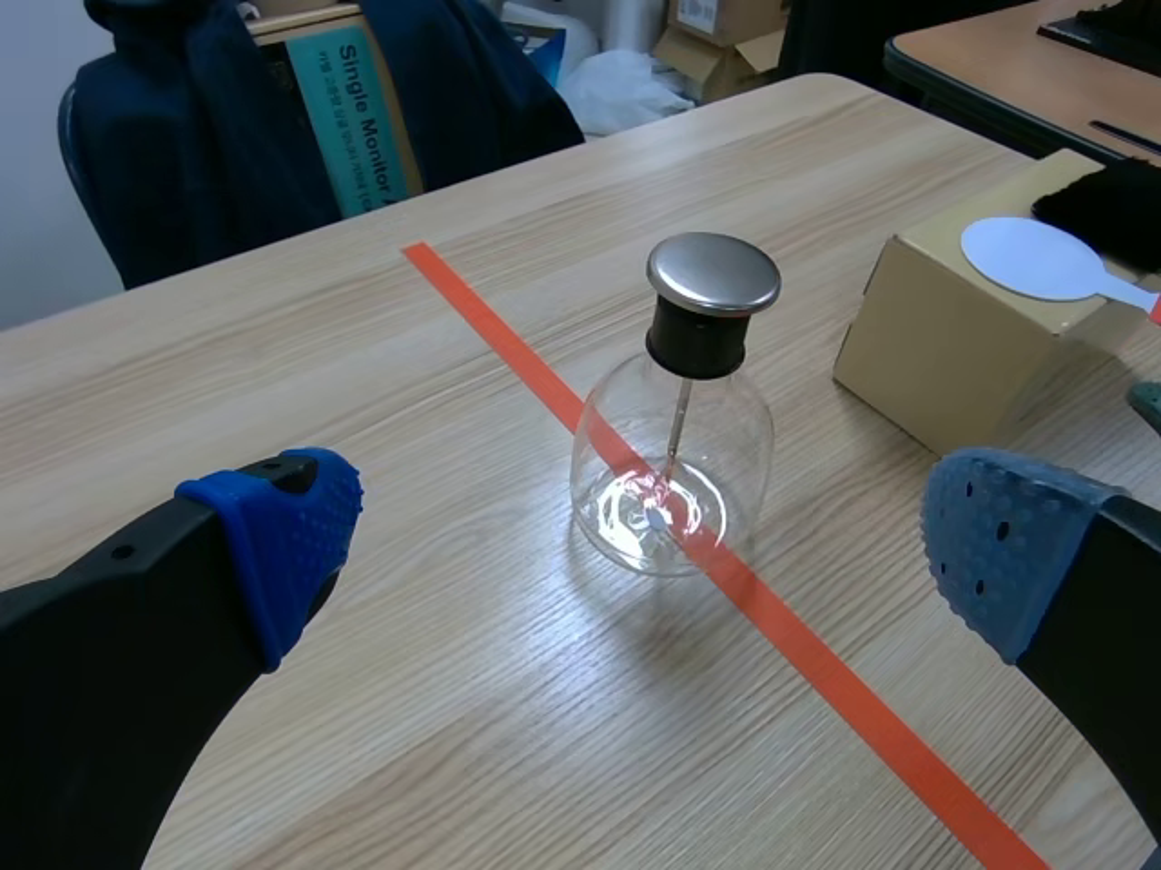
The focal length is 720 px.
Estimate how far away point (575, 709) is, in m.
0.309
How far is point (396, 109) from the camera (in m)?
0.590
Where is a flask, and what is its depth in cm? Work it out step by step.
Pixel: (675, 434)
Opposite edges: (591, 392), (769, 415)
Size in pixels = √((769 − 591)² + (415 − 392)²) = 179 px
Physical size ≈ 8.0 cm
Distance = focal length × physical size ÷ size in pixels = 720 × 8.0 ÷ 179 = 32.2 cm
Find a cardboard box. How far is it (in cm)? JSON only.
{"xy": [953, 354], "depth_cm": 37.0}
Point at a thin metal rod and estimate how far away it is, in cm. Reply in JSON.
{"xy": [686, 385], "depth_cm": 28.4}
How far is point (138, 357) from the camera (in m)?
0.445
